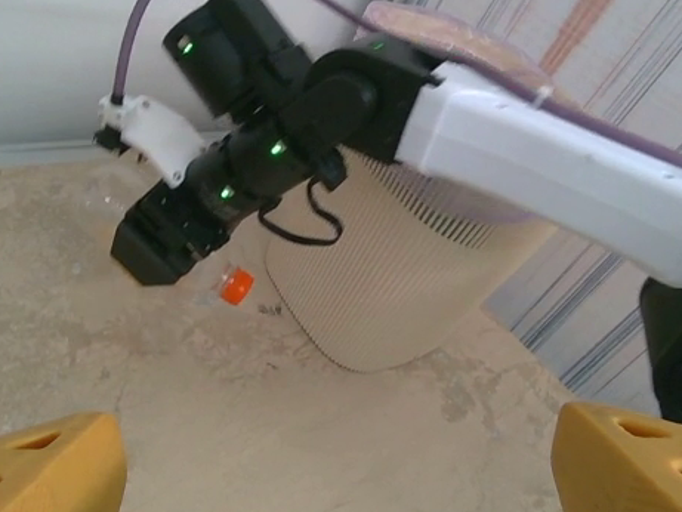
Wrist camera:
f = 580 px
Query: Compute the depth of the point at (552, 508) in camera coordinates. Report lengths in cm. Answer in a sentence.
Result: From the viewpoint of this photo, the point at (552, 508) is 59.5 cm away.
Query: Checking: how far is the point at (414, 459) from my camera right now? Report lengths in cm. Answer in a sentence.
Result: The camera sees the point at (414, 459) at a depth of 56.3 cm.
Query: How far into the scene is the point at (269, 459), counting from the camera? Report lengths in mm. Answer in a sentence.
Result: The z-distance from the camera to the point at (269, 459) is 492 mm.
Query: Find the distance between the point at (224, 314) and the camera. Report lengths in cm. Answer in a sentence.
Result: From the viewpoint of this photo, the point at (224, 314) is 58.4 cm away.
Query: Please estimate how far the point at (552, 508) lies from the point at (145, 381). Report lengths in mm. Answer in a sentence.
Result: As the crow flies, the point at (552, 508) to the point at (145, 381) is 418 mm.
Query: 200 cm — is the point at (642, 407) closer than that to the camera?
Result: yes
